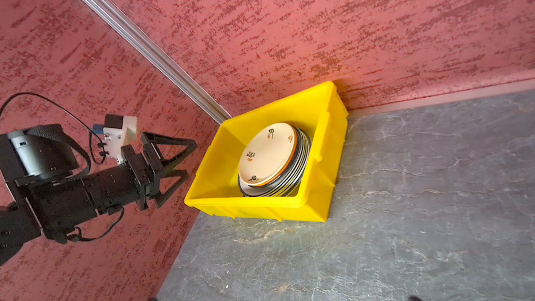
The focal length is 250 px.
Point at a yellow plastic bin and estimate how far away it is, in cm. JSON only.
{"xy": [302, 112], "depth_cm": 54.1}
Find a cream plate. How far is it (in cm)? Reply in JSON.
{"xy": [266, 157], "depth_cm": 54.9}
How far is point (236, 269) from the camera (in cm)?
51.3
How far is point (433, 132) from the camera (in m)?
0.391
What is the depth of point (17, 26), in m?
0.504
